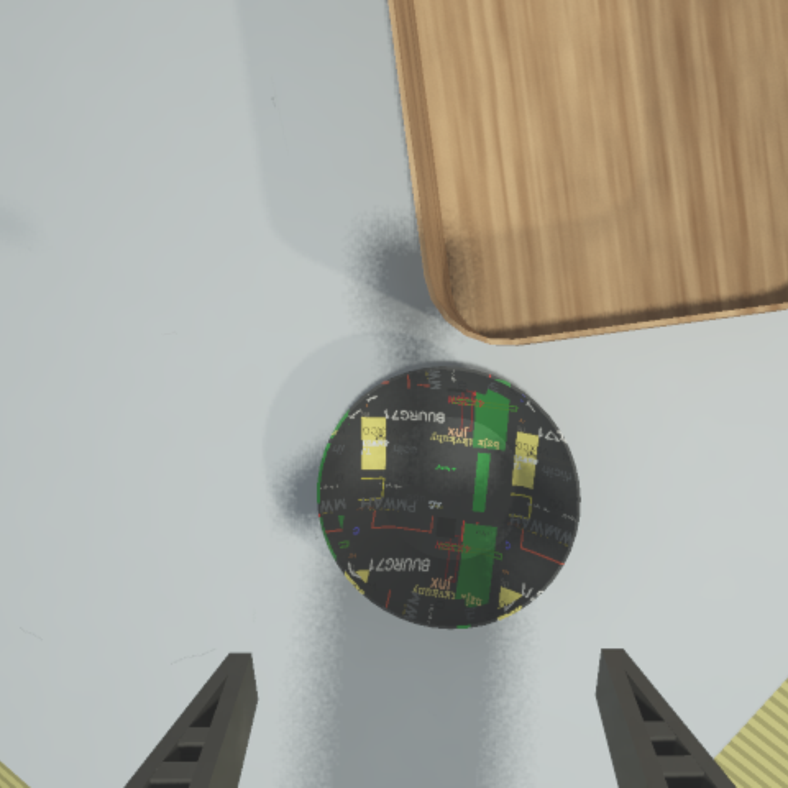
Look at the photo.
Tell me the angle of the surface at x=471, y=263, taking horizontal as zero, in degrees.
About 0°
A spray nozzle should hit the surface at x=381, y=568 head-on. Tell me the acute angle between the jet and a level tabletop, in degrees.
About 45°
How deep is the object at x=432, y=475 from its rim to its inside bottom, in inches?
About 0.9 in
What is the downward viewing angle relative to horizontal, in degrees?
About 78°
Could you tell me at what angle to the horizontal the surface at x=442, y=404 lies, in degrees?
About 43°
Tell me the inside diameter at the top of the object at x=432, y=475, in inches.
About 4.6 in
